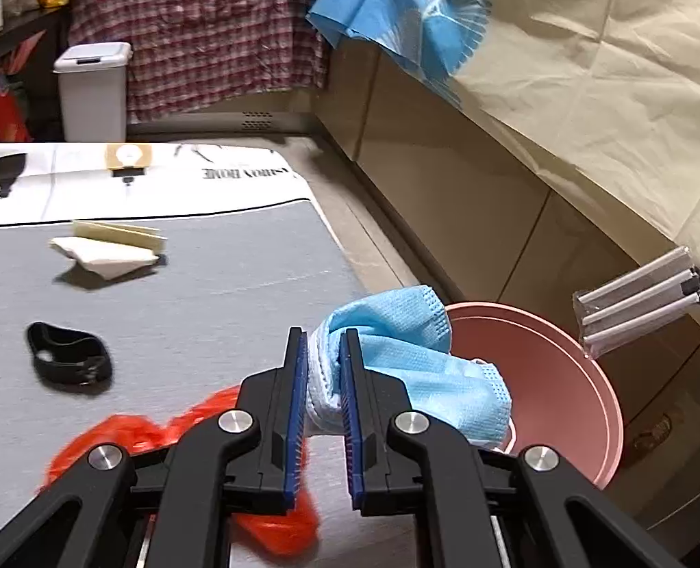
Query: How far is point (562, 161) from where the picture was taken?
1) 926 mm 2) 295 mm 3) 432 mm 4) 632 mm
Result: 3
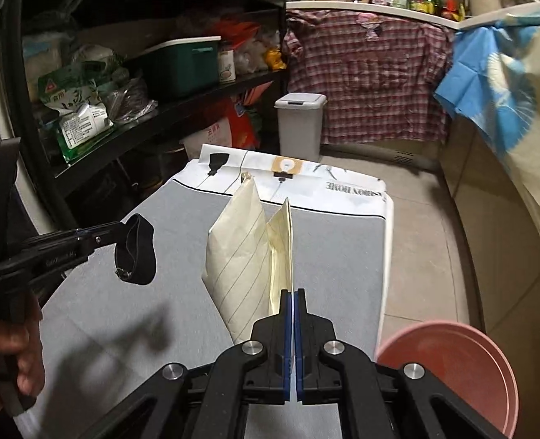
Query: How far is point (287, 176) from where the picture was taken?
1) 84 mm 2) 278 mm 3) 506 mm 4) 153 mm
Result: 3
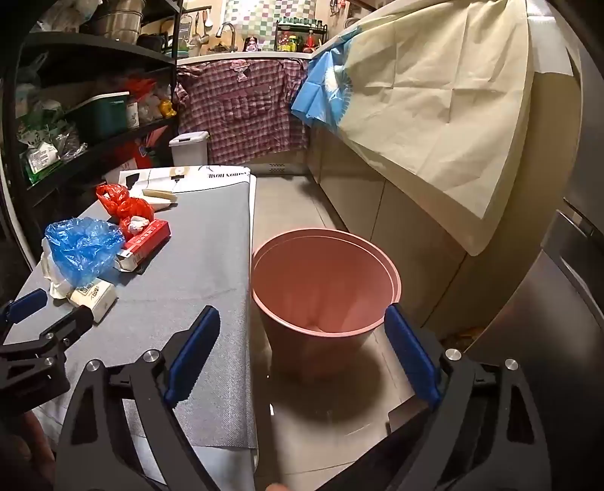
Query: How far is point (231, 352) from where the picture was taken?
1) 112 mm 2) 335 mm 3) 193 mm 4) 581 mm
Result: 3
